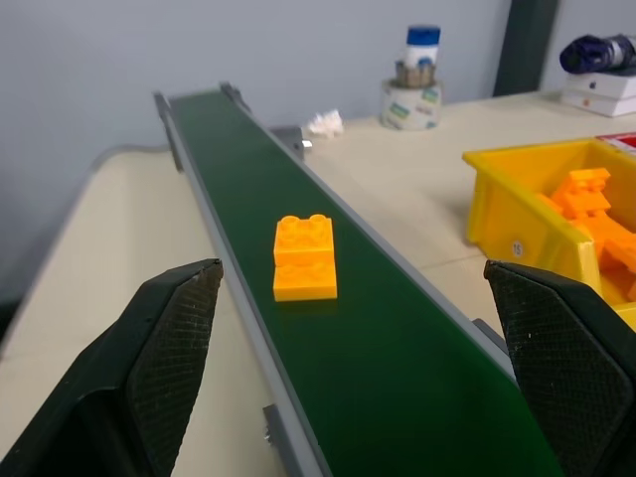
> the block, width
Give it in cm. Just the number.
2.9
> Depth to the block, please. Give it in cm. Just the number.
18.6
